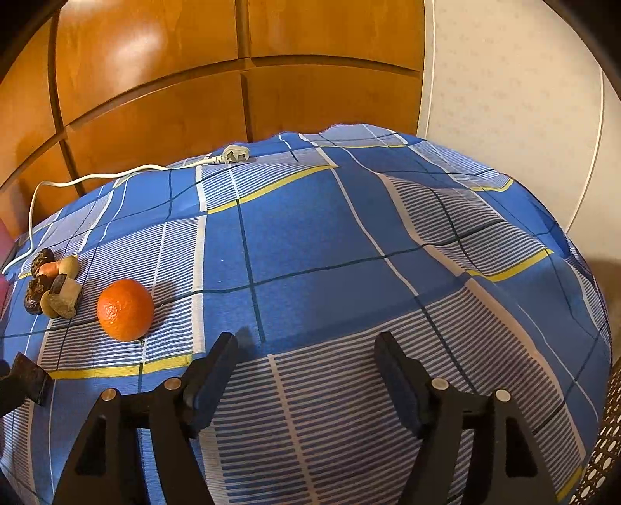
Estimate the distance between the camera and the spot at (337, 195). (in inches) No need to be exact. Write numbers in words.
eight inches
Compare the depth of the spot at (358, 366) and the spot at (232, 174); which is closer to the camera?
the spot at (358, 366)
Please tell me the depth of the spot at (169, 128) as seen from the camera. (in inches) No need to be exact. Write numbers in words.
thirteen inches
